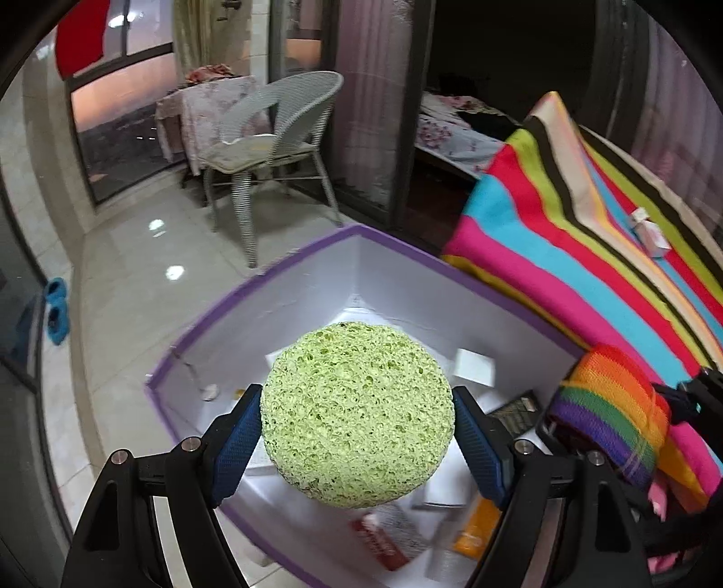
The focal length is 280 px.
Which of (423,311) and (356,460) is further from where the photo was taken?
(423,311)

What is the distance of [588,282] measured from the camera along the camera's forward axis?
0.621ft

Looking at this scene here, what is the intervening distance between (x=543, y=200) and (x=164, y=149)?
2.213 metres

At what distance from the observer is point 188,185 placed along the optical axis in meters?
1.584

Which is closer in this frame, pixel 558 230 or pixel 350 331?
pixel 350 331

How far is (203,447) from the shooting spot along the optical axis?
0.070 meters

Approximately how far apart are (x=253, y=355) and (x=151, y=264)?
1.209 m

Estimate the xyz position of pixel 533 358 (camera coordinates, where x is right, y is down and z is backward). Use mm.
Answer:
(163, 43, -219)

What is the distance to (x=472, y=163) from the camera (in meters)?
1.337

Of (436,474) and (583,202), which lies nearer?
(436,474)

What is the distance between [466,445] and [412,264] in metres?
0.185

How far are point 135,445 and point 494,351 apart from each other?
3.019ft

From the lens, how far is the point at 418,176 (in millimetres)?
1682

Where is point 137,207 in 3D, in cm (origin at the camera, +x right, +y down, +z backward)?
(-154.7, -73.2, -140.1)

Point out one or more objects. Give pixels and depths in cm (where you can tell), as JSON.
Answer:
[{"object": "red-and-white pack", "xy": [388, 533], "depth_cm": 16.3}, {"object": "purple-rimmed storage box", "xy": [253, 281], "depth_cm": 20.3}, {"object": "round green sponge", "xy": [356, 412], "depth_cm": 9.7}, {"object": "small white box", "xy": [651, 235]}, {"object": "striped blanket", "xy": [564, 235], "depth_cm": 24.2}]

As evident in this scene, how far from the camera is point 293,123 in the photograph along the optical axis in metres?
0.716

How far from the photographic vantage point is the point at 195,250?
3.619 feet

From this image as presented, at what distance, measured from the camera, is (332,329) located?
12.1 centimetres
